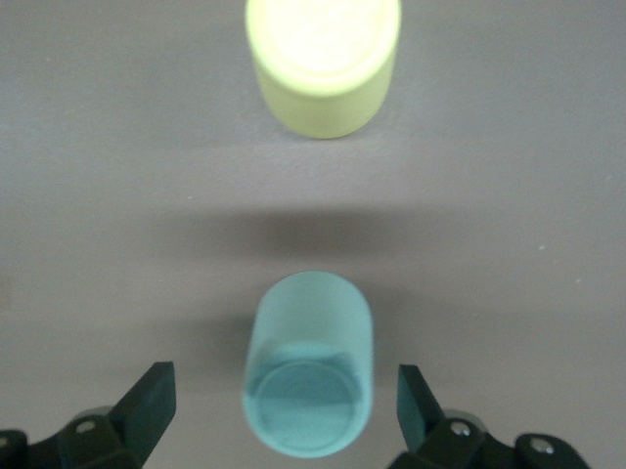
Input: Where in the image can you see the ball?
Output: I can't see the ball here.
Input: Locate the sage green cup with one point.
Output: (311, 376)
